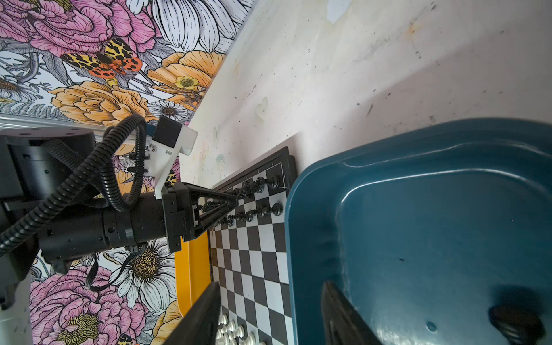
**Question:** Should the end effector go left or right so it's aligned with the blue tray at column 418, row 217?
**Answer:** right

**Question:** How far ahead, along the approach direction, is the blue tray at column 418, row 217 from the gripper fingers (cm)? Just the number.
**Answer:** 5.8

